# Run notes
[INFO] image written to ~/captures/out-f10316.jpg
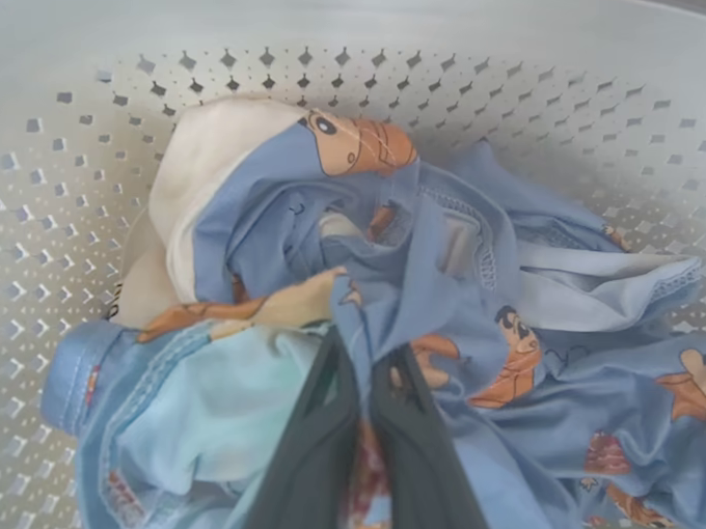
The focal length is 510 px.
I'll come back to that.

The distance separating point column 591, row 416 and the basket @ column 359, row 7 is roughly 6.4 inches.
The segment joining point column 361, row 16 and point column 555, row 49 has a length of 2.4 inches.
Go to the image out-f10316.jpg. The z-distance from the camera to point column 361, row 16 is 5.3 inches.
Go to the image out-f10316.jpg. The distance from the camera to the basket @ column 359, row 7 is 5.2 inches.
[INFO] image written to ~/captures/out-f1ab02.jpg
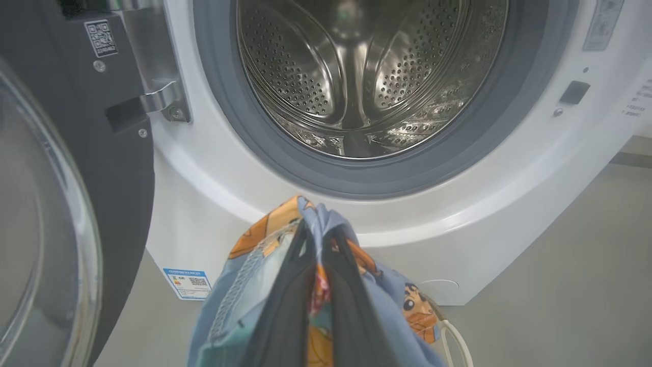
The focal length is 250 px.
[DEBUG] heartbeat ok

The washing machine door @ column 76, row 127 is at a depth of 5.5 inches.
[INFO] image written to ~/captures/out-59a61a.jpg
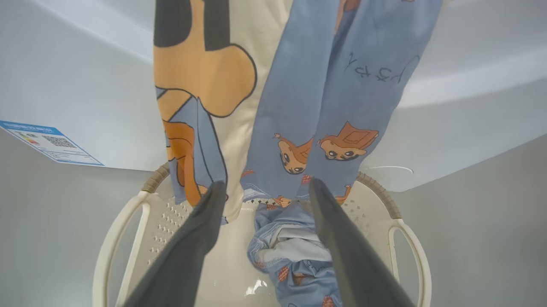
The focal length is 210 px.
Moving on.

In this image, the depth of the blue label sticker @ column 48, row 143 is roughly 9.3 inches.
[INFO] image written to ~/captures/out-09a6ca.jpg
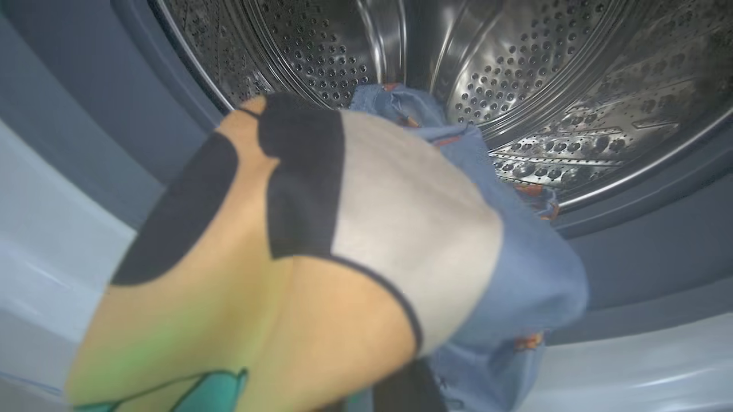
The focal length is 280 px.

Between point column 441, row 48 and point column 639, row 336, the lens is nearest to point column 639, row 336.
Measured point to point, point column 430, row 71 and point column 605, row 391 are 12.9 inches apart.
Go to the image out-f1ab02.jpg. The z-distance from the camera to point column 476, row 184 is 12.4 inches.
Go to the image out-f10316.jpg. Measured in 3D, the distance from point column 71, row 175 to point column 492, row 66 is 5.2 inches.
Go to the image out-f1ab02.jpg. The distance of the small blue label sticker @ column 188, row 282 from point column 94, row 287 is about 10.4 inches.
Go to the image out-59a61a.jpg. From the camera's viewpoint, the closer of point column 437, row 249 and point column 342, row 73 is point column 342, row 73.
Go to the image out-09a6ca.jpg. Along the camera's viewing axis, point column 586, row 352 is 5.5 inches out.
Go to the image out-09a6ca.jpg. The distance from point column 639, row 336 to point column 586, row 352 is 1.0 inches.
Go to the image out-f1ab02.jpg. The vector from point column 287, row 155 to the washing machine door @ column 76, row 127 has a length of 6.7 inches.
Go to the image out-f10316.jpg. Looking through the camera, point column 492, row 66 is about 6.1 inches away.
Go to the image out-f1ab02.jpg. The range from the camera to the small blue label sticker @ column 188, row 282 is 16.2 inches.
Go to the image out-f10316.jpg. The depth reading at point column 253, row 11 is 5.1 inches.
